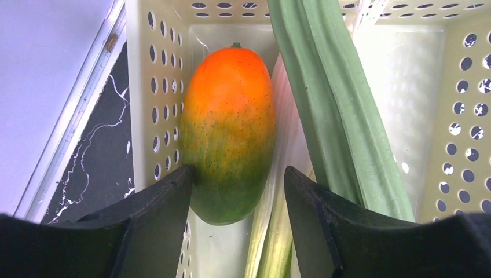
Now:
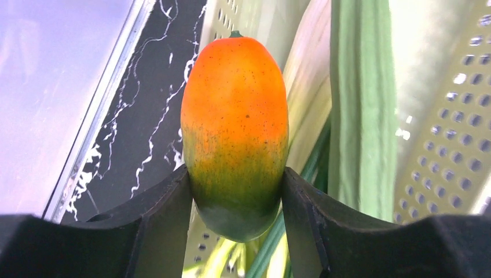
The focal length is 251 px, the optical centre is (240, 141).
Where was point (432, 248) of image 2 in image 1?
on the gripper
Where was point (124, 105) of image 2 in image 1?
[69, 202]
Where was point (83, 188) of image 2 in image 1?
out of view
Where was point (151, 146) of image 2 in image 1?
hidden
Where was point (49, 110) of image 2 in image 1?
out of view
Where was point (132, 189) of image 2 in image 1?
out of view
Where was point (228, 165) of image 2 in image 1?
moved
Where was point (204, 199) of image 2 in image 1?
moved
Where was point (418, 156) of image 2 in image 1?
hidden
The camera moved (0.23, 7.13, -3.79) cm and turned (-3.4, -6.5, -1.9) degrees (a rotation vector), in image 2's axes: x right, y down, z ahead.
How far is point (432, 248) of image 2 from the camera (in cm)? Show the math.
Same point in image 1: it moves with the camera, so can't triangulate
Depth by eye ≈ 3.6 cm
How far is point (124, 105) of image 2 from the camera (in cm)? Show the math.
Same point in image 1: (69, 202)
Lens distortion: small
With the camera's turn undone = (69, 202) rotated by (3.4, 6.5, 1.9) degrees = (108, 178)
Parallax in y = 178 − 105 = 73 px
Pixels from centre = 178 − 141 = 37 px
Depth = (focal length × move down − pixels from centre × move ahead) / parallax = (251 × 7.13 − 37 × (-3.79)) / 73 = (1789.63 − (-140.23)) / 73 = 1929.86 / 73 = 26.4 cm
